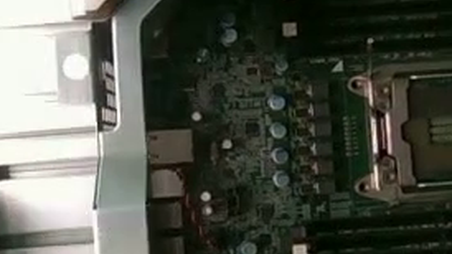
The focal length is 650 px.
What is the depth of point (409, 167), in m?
0.35
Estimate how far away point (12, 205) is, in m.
0.37
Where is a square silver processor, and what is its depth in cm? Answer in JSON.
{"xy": [447, 139], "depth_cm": 35.3}
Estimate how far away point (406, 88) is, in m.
0.35
